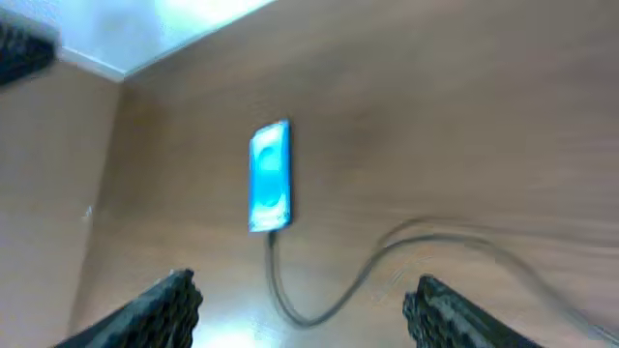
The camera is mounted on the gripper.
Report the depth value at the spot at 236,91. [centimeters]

Approx. 59.3 cm

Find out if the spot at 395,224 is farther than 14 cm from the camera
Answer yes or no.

Yes

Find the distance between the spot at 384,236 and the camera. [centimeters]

Approx. 35.5 cm

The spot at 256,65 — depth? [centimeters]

Approx. 57.5 cm

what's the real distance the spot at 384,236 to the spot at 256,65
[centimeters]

Approx. 39.1 cm

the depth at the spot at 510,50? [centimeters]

Approx. 32.1 cm

